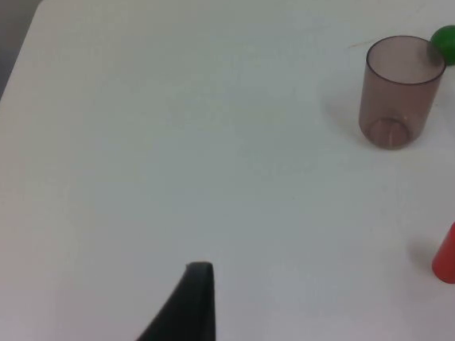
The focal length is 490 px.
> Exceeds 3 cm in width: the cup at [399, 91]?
yes
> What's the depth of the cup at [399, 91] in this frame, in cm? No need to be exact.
44 cm
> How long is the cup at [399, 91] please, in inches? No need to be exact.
4 in
